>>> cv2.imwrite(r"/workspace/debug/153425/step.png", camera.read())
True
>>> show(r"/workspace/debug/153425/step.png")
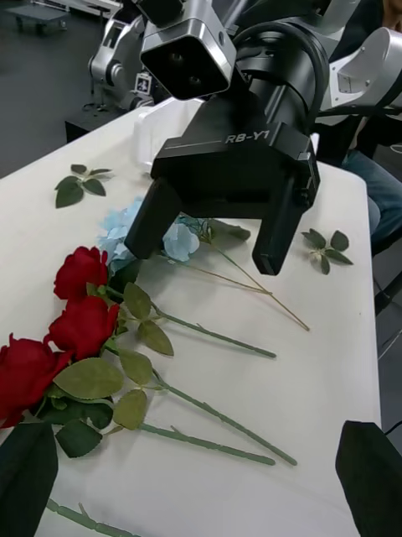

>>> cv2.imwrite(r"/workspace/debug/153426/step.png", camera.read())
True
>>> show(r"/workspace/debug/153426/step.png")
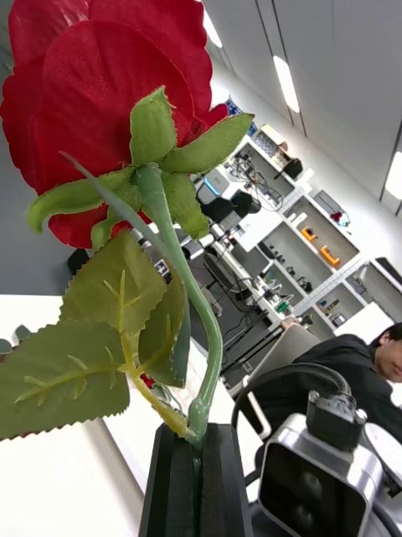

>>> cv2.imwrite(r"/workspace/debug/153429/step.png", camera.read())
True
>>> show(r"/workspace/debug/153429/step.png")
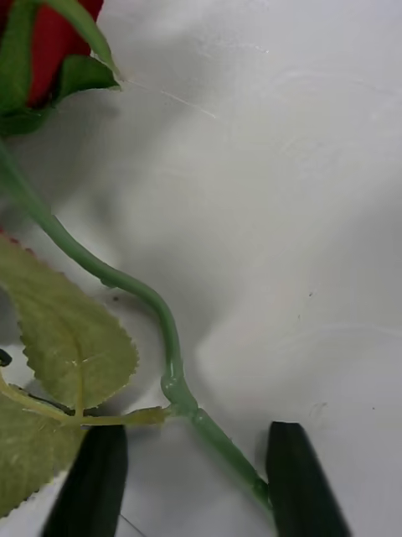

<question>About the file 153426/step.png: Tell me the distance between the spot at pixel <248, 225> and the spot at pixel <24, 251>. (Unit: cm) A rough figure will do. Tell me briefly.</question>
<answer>Close to 174cm.</answer>
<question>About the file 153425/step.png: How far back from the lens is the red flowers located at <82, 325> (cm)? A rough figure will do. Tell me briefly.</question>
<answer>About 36cm from the camera.</answer>
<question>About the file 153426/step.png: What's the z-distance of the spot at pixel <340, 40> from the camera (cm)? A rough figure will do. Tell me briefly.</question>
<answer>Roughly 325cm.</answer>
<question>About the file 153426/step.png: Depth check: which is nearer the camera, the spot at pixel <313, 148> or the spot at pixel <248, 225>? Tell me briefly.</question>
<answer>The spot at pixel <248, 225>.</answer>
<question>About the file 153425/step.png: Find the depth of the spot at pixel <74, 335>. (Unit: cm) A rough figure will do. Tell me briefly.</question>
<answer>Roughly 35cm.</answer>
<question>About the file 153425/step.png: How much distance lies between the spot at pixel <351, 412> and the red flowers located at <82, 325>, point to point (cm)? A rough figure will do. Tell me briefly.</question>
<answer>Roughly 34cm.</answer>
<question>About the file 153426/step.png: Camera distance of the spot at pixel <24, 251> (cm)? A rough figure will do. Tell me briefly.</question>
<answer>205cm or so.</answer>
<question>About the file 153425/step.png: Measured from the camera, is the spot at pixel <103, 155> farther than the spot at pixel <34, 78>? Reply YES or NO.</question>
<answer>NO</answer>
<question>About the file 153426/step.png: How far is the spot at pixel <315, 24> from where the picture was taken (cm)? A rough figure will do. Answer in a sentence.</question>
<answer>Its depth is about 336cm.</answer>
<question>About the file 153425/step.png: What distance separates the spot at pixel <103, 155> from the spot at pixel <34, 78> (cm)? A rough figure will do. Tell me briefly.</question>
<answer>About 316cm, straight-line.</answer>
